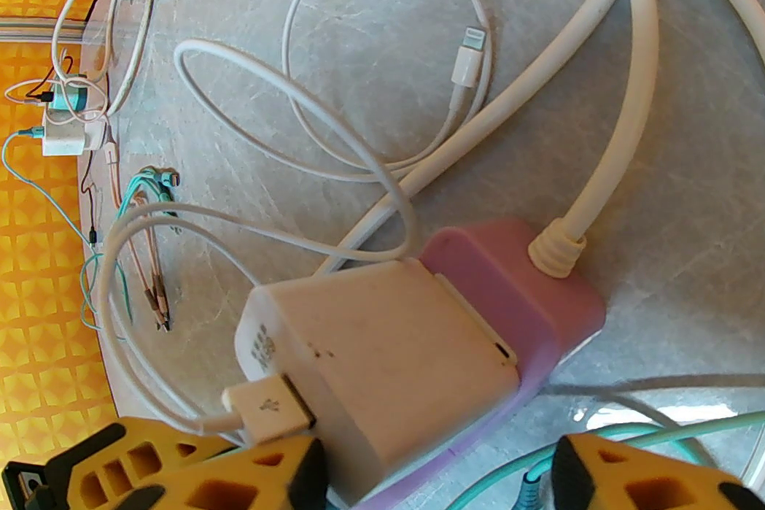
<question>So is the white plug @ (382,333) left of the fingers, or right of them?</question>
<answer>Left.</answer>
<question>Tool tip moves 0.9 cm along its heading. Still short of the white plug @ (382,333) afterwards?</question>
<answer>Yes.</answer>
